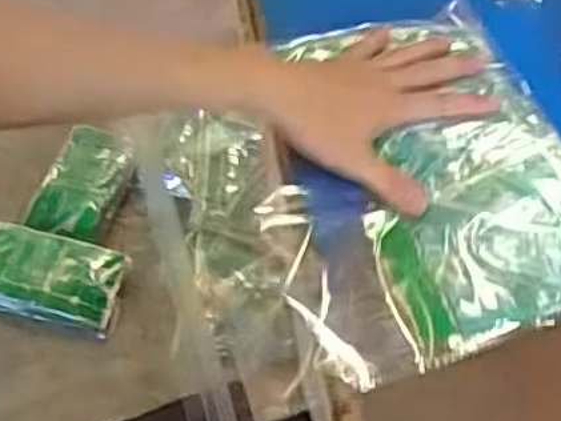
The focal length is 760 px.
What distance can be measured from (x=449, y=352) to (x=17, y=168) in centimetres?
133.3

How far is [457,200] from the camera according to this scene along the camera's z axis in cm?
54.4

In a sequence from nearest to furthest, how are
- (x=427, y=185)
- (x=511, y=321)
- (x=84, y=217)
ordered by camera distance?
(x=511, y=321) → (x=427, y=185) → (x=84, y=217)

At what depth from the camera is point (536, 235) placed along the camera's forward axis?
1.710 ft

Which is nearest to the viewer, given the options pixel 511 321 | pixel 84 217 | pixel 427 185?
pixel 511 321

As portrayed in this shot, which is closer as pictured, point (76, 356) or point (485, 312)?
point (485, 312)

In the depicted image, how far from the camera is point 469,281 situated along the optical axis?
0.512 meters

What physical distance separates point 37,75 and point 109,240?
3.193 feet

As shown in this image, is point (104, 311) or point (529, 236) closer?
point (529, 236)

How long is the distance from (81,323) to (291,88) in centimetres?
88.4

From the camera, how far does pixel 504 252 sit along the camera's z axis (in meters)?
0.520

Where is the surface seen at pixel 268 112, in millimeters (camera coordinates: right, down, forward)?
(-8, -68, 534)

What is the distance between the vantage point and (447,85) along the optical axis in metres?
0.585

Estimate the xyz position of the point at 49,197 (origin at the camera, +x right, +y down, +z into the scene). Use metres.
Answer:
(-0.446, -0.025, 1.458)

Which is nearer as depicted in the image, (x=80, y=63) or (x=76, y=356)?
(x=80, y=63)

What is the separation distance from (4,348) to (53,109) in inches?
35.79

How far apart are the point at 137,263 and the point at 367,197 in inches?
36.04

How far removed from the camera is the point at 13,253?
1351 mm

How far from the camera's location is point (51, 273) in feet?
4.332

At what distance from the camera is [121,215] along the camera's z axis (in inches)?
56.81

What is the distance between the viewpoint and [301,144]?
54.6 centimetres

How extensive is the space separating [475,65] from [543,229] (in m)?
0.152

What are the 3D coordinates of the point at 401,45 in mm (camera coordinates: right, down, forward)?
(96, -131, 616)
